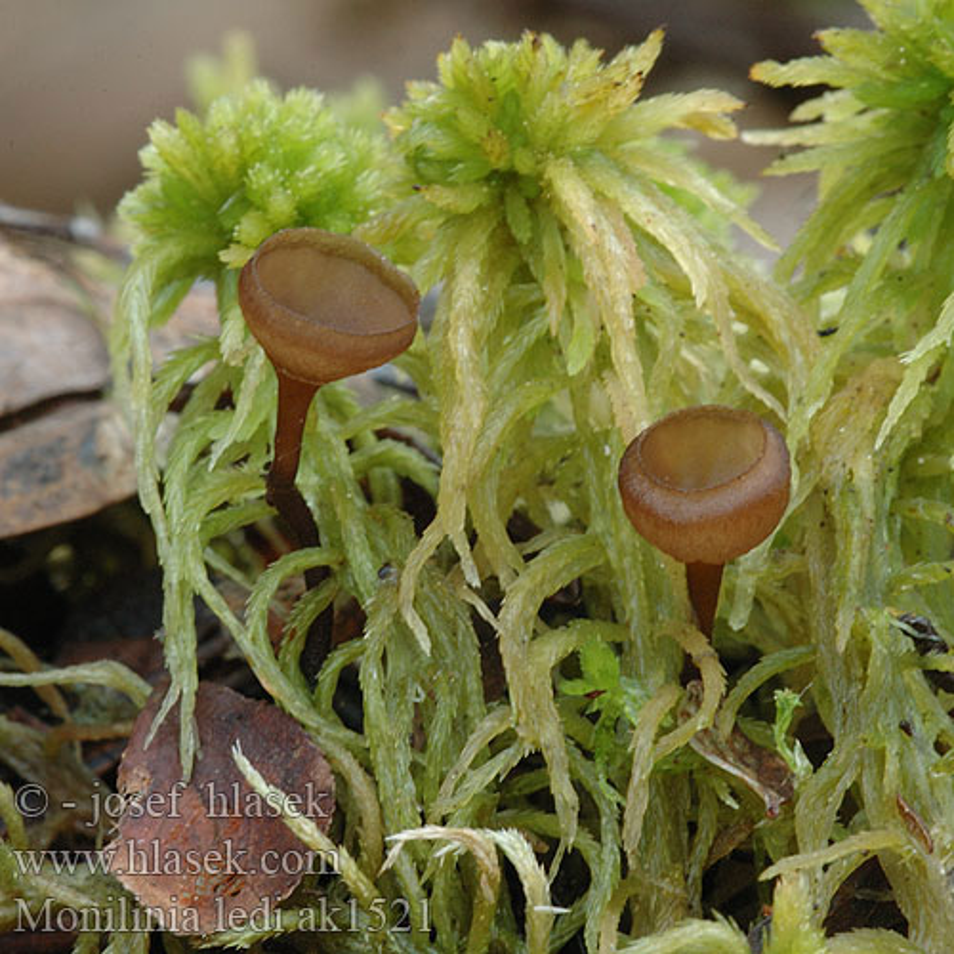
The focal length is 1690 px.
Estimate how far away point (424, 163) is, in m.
0.080
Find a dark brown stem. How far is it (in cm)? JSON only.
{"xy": [292, 498], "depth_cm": 7.7}
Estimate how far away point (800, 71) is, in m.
0.081
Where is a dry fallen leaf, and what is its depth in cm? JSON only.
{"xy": [216, 813], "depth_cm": 7.0}
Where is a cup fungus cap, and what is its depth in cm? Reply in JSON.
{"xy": [327, 304], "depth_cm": 7.1}
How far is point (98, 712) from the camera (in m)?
0.083
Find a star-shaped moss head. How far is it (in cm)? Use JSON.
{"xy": [252, 176], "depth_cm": 8.0}
